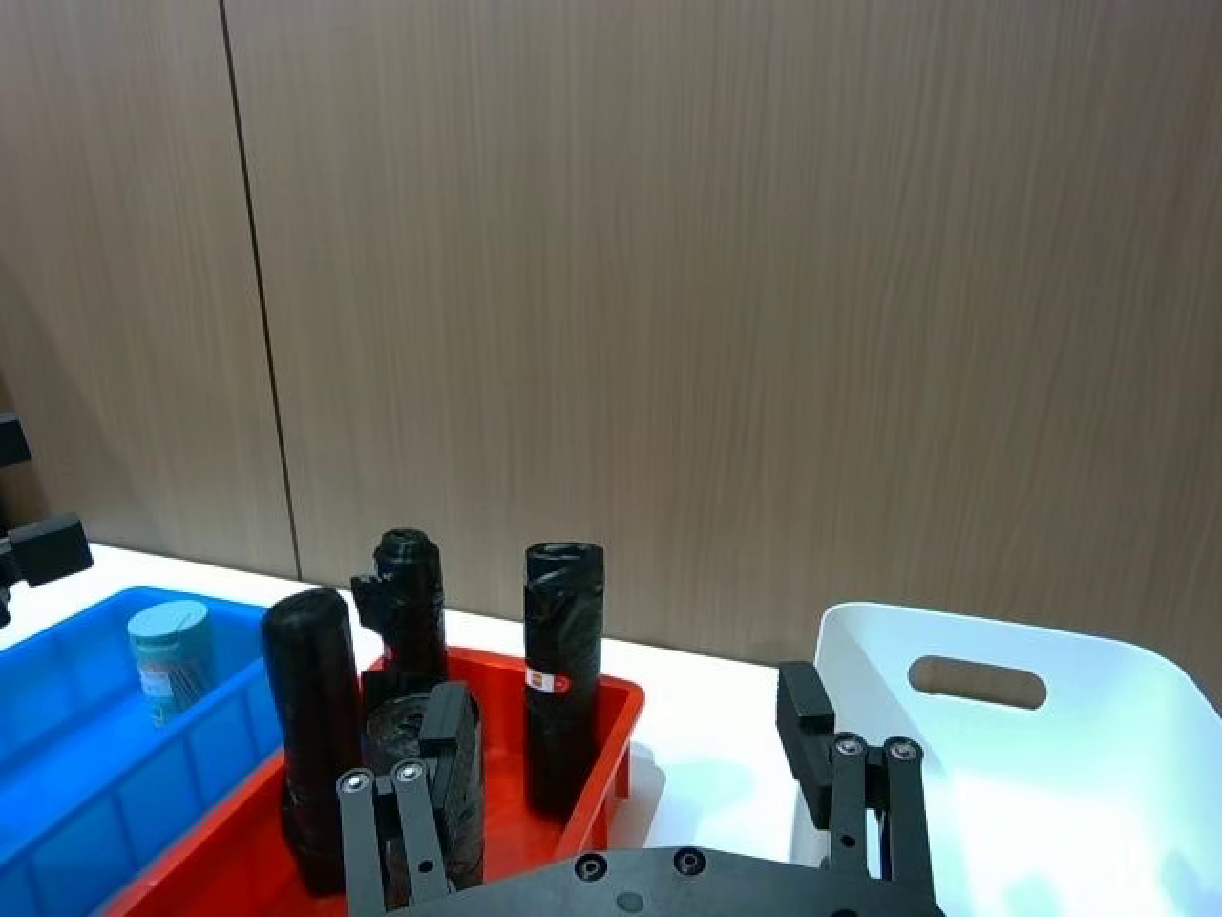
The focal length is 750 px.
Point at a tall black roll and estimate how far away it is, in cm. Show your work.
Pixel: (562, 597)
Edges: (563, 543), (563, 816)
Size in pixels = 816 - 543 = 273 px
Real size ≈ 16.4 cm
Distance = focal length * real size / size in pixels = 750 * 16.4 / 273 = 45.1 cm
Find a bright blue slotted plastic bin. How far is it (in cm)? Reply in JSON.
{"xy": [104, 788], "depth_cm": 37.9}
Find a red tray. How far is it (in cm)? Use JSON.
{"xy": [231, 868], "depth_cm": 36.4}
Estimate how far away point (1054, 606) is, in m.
0.53
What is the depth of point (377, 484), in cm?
68.3
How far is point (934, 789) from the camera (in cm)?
47.2
